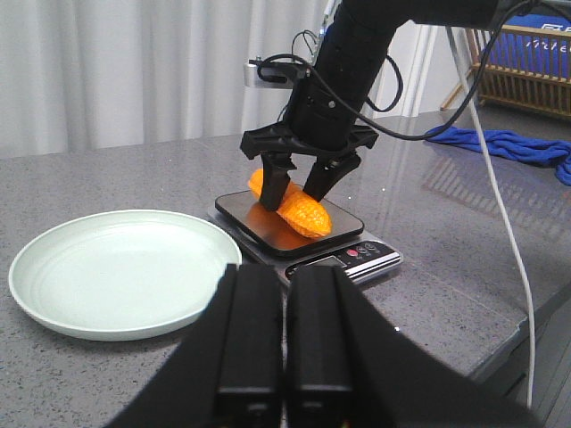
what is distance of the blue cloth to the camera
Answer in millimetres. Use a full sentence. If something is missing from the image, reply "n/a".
As far as I can tell, the blue cloth is 954 mm from the camera.

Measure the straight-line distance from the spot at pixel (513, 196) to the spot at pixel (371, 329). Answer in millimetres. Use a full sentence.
The segment joining the spot at pixel (513, 196) and the spot at pixel (371, 329) has a length of 737 mm.

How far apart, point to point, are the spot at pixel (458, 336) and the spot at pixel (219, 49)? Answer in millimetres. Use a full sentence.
The straight-line distance between the spot at pixel (458, 336) and the spot at pixel (219, 49) is 634 mm.

